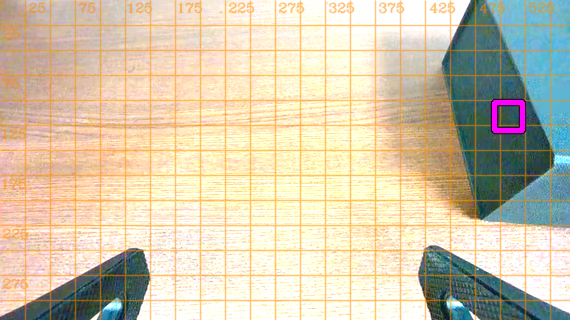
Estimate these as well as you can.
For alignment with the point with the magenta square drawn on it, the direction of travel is right.
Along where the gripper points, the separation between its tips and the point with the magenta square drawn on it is 4.6 inches.
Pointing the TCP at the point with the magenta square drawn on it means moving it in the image up.
